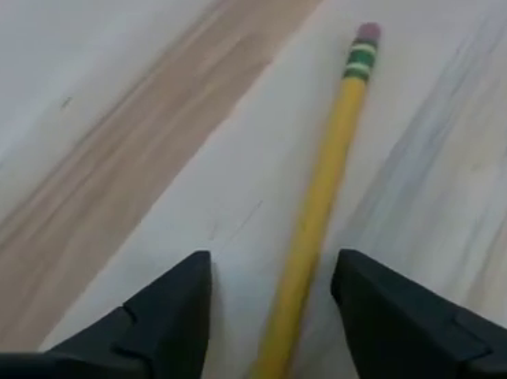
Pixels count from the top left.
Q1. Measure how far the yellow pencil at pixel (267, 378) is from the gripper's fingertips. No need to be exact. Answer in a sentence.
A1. Distance from the claw tips to the yellow pencil at pixel (267, 378) is estimated at 3 centimeters.

